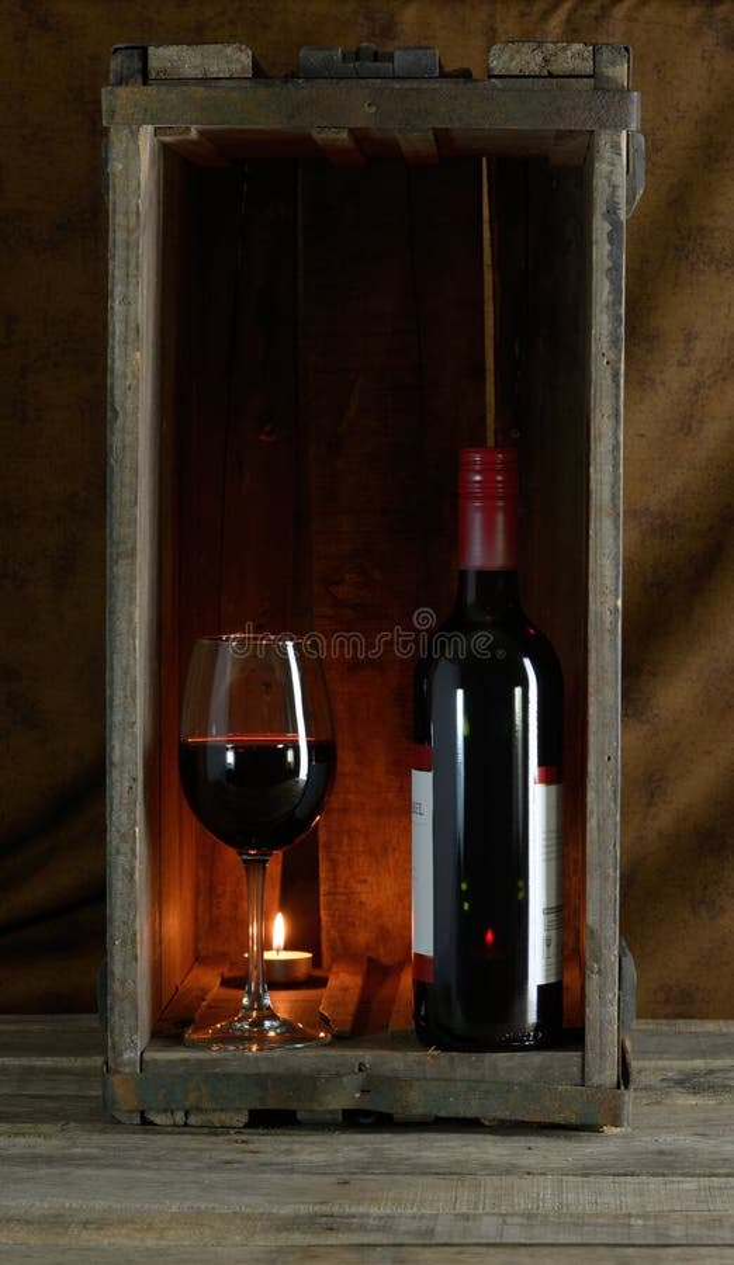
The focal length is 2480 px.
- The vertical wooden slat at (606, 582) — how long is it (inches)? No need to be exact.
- 18in.
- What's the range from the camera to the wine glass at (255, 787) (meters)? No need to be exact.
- The camera is 1.22m from the wine glass at (255, 787).
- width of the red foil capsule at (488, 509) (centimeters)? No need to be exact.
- It's about 3cm across.
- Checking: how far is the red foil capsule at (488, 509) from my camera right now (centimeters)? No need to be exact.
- The depth is 124cm.
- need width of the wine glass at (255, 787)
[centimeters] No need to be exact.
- 7cm, roughly.
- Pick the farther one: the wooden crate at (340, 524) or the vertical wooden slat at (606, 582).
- The wooden crate, I'd say.
